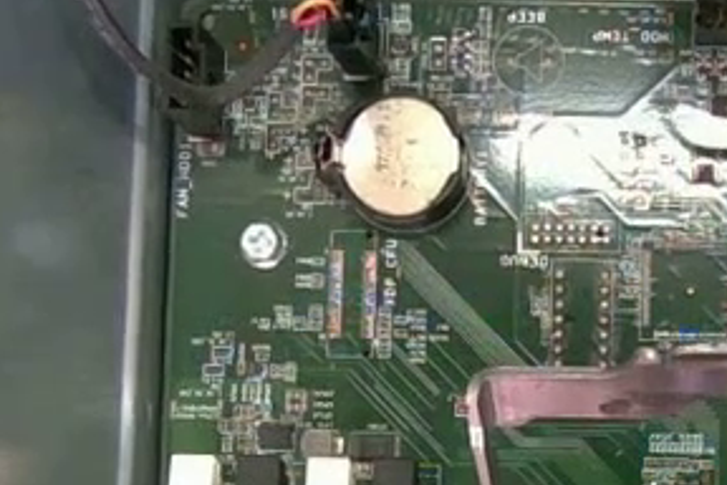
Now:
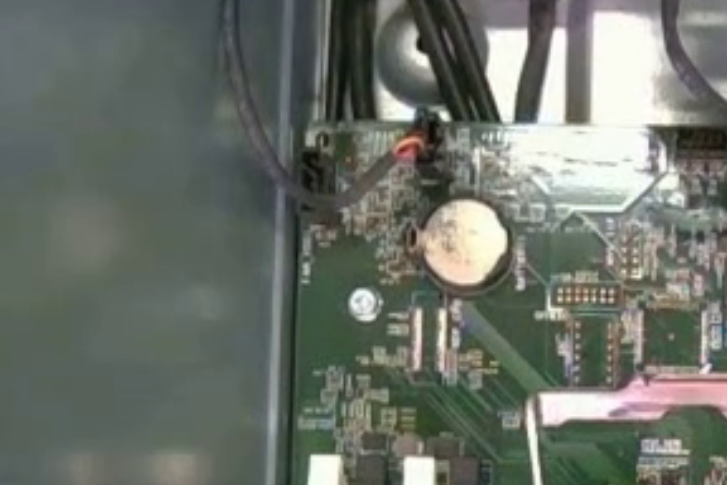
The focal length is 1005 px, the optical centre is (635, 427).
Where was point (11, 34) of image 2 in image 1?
out of view
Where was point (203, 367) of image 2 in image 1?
out of view
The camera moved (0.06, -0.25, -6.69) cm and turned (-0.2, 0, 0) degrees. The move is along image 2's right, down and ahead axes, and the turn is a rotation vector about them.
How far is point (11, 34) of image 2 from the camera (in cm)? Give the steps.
In image 1: out of view, so can't triangulate
Depth ≈ 12.8 cm
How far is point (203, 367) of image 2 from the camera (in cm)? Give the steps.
In image 1: out of view, so can't triangulate
Depth ≈ 19.0 cm
